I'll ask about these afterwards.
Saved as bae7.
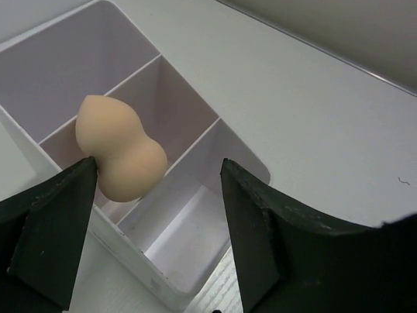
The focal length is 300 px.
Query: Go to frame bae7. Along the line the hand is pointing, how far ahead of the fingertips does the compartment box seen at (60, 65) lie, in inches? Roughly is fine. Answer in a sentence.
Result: It's 3 inches.
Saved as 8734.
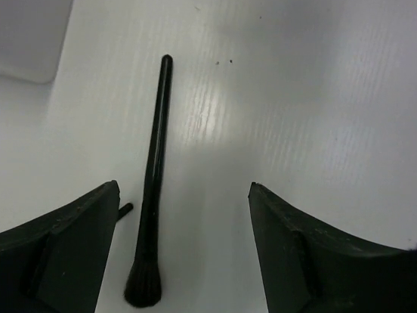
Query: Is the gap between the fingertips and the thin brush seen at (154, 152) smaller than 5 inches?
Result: yes
